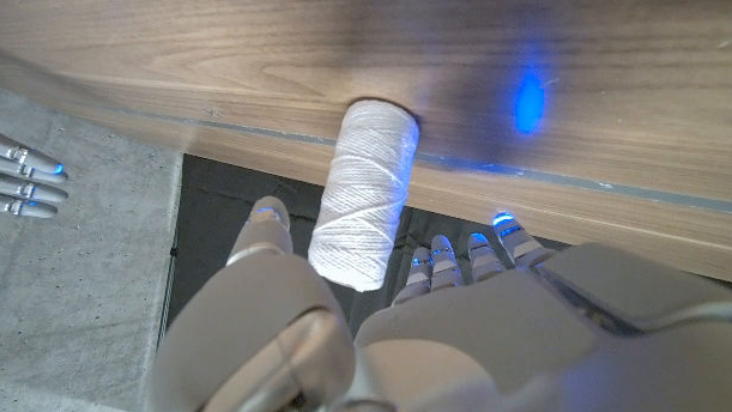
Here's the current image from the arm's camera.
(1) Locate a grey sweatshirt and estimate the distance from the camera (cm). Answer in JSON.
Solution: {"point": null, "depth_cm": null}
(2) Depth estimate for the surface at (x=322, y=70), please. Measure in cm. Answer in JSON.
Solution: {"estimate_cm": 15}
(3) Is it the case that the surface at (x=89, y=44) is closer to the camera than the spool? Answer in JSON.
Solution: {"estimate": false}
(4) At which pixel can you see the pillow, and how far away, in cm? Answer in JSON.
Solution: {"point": null, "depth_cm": null}
